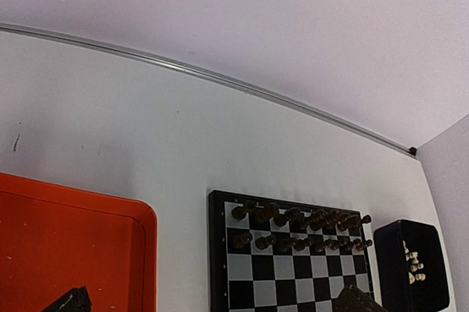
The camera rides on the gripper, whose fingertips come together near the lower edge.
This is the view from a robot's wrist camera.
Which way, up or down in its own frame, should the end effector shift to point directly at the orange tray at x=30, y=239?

Down

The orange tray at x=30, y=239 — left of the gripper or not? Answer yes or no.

Yes

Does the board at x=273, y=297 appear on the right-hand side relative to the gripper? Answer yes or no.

Yes

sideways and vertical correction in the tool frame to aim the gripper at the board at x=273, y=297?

0.071 m right, then 0.192 m down

